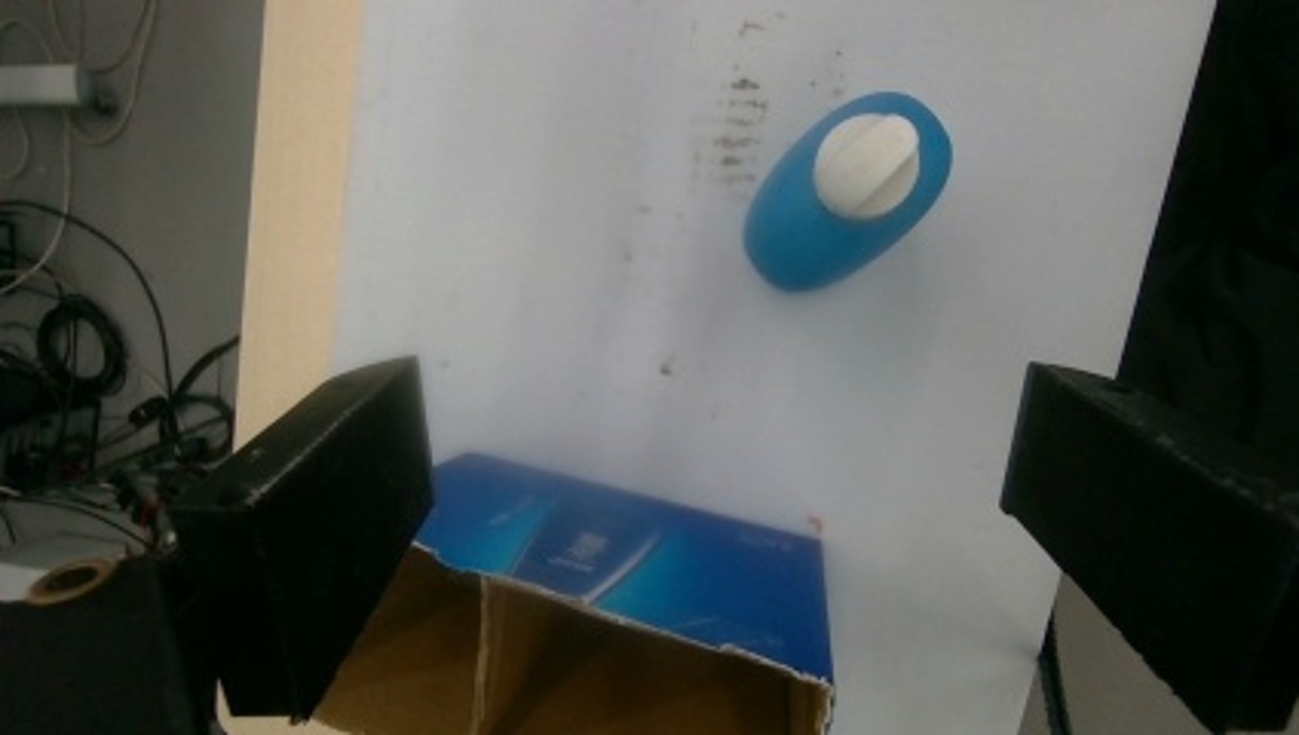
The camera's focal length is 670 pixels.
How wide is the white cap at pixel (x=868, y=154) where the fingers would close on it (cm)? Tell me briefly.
Probably around 3.1 centimeters.
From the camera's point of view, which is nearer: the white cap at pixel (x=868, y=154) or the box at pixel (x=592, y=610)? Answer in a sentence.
The white cap is nearer.
